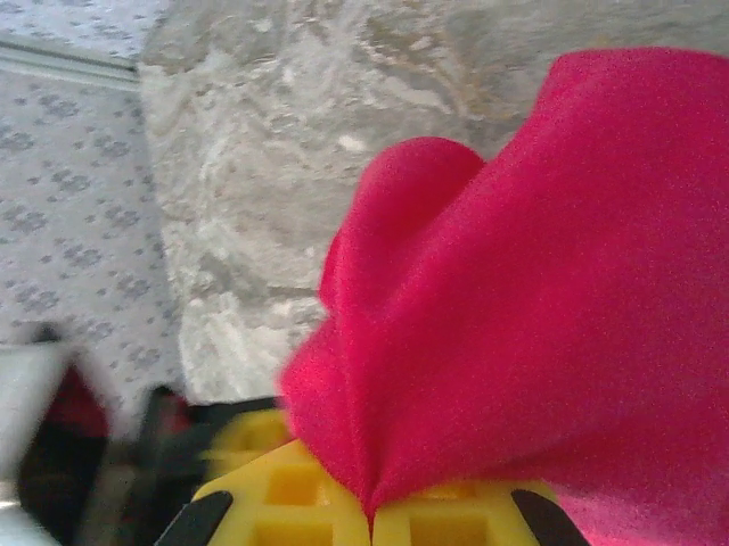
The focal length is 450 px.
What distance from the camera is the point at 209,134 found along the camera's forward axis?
546mm

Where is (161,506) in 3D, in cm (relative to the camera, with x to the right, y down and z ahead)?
(-6.4, 7.3, 13.7)

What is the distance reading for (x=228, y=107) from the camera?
19.95 inches

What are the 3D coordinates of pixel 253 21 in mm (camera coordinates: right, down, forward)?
(-116, -261, 455)

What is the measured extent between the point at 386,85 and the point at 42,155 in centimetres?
58.3

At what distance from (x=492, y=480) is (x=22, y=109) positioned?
0.82 metres

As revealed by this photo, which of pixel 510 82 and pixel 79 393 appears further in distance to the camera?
pixel 510 82

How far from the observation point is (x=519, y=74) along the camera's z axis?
0.887ft

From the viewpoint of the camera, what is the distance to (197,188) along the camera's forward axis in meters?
0.58

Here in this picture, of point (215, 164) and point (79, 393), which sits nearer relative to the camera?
point (79, 393)

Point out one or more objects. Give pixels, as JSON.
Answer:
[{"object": "red cloth", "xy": [535, 307]}]

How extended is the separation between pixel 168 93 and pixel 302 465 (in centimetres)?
66.6

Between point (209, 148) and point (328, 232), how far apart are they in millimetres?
242

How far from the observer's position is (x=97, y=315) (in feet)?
2.23

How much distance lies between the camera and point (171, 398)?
17.7cm

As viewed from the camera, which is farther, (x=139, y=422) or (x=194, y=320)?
(x=194, y=320)

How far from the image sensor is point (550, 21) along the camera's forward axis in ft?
0.83

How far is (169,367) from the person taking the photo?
75.0cm
